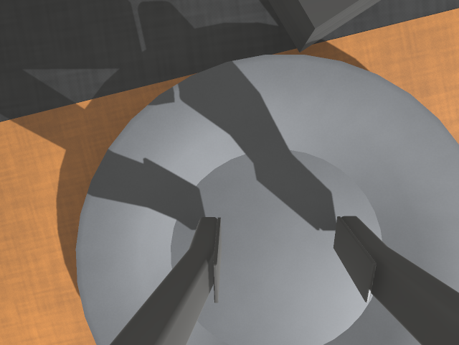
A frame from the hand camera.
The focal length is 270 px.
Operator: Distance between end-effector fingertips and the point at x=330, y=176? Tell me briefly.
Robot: Close to 4.3 centimetres.
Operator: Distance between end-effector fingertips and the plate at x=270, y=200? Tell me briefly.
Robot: Close to 1.8 centimetres.
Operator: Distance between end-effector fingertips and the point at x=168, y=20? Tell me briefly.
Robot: Close to 13.1 centimetres.
